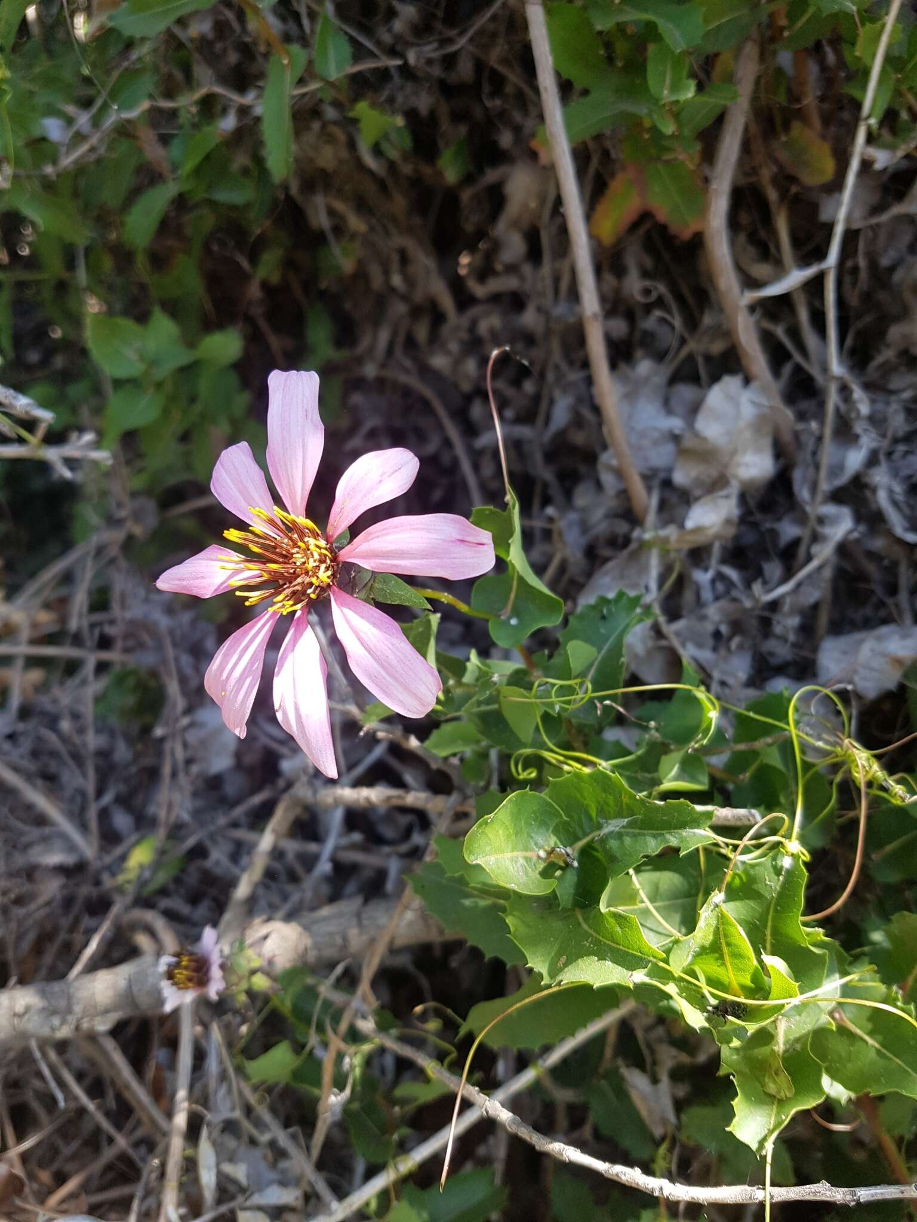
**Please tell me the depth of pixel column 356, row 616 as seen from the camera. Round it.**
Close to 0.16 m.

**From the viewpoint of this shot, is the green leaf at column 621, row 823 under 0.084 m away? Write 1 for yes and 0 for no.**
0

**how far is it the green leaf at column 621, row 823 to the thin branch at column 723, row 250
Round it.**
Straight line: 0.12 m.

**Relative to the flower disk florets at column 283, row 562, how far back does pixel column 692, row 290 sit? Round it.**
Something like 0.06 m.

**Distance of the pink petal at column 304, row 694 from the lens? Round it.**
0.16 m, roughly.

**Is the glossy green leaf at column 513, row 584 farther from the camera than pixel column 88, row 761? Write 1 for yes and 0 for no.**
0

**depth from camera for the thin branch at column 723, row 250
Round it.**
Roughly 0.22 m.

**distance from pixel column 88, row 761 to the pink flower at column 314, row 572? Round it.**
I'd say 0.13 m.

